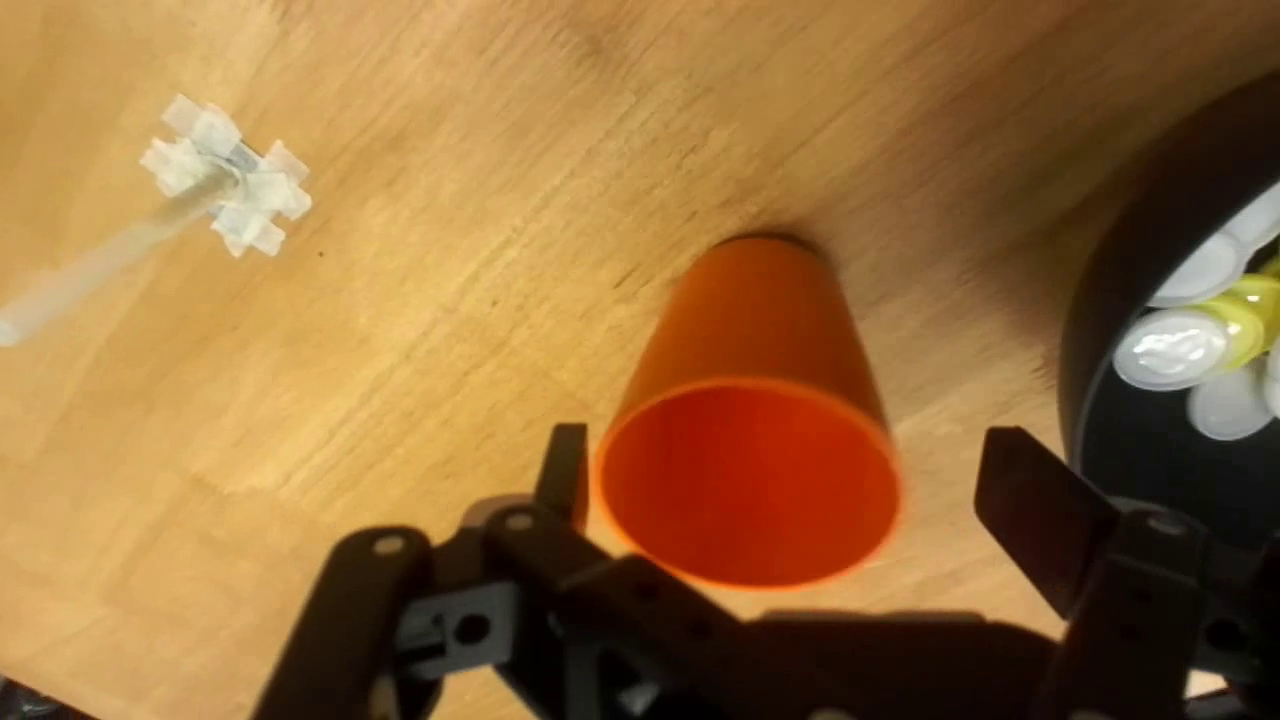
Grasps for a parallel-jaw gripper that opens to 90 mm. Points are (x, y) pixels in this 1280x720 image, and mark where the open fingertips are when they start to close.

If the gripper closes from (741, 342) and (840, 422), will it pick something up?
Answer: No

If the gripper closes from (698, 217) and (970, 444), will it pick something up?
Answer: No

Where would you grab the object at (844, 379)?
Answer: [[572, 418], [932, 415]]

